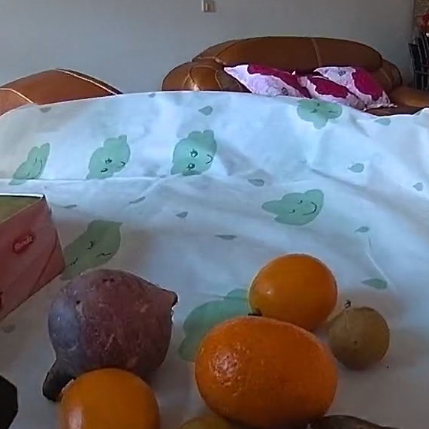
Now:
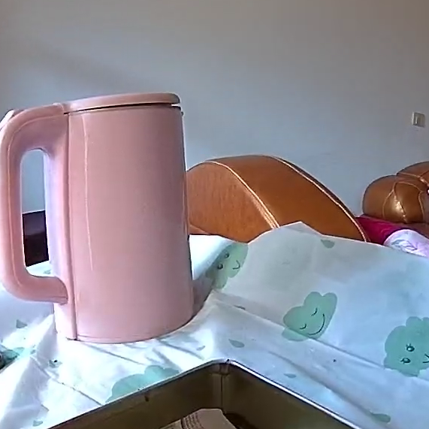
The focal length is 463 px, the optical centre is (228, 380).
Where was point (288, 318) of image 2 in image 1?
[16, 173]
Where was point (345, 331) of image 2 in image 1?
[57, 166]
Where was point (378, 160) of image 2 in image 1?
[176, 53]
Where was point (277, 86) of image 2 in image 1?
[61, 5]
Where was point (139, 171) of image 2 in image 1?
out of view
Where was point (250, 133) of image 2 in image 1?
[40, 55]
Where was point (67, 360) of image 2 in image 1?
out of view
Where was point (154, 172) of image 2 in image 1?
out of view
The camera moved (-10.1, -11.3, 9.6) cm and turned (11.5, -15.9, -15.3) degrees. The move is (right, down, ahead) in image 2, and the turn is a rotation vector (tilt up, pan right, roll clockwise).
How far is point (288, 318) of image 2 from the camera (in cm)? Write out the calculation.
Match in image 1: (16, 173)
Lens distortion: too large to triangulate
Depth by eye ≈ 42.2 cm
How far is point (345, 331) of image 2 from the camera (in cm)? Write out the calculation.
Match in image 1: (57, 166)
Lens distortion: too large to triangulate
Depth by eye ≈ 39.3 cm
